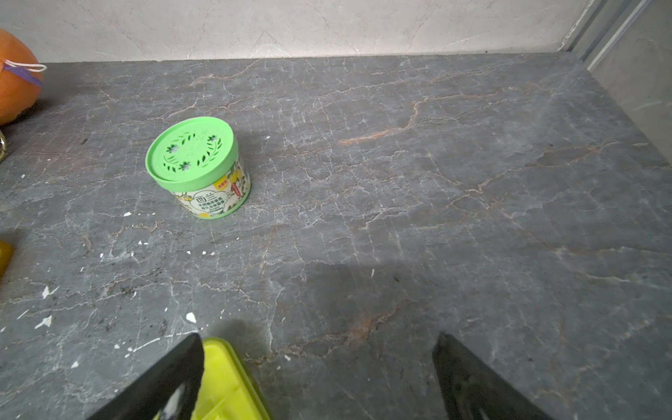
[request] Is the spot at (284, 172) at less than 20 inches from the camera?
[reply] Yep.
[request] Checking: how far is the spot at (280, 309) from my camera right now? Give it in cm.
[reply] 16.9
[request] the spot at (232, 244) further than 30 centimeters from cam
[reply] Nope.
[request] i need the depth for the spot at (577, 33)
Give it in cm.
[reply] 33.0
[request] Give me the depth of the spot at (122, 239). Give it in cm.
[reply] 20.6
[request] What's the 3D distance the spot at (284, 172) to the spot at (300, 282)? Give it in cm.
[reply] 10.6
